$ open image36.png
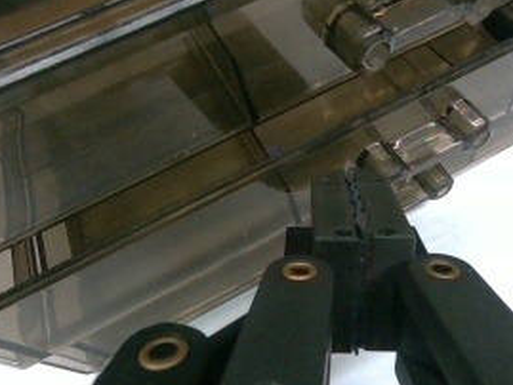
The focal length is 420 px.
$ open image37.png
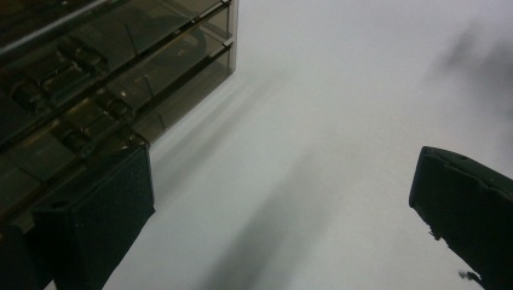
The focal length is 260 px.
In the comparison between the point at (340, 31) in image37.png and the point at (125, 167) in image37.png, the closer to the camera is the point at (125, 167) in image37.png.
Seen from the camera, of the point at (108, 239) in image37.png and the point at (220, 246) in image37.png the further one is the point at (220, 246) in image37.png.
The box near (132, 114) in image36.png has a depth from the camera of 79 millimeters.
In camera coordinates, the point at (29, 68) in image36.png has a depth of 66 millimeters.
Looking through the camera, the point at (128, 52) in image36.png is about 69 millimeters away.
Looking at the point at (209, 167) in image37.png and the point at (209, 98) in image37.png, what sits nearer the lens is the point at (209, 167) in image37.png.
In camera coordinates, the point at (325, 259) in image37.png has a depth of 166 millimeters.
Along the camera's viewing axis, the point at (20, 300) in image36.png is 86 millimeters out.
